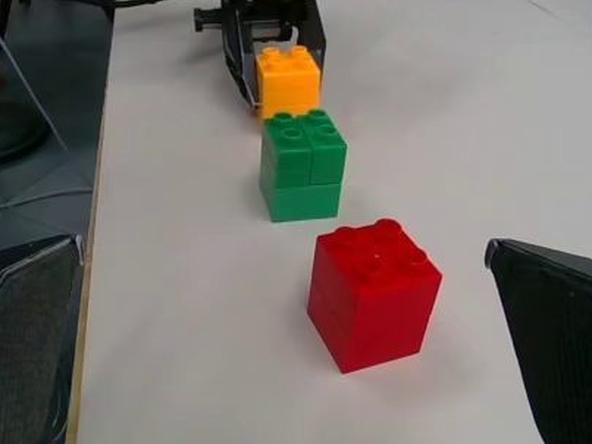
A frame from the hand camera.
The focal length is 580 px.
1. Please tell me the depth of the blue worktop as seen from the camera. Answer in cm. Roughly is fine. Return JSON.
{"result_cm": null}
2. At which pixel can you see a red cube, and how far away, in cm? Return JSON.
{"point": [373, 293], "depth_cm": 18}
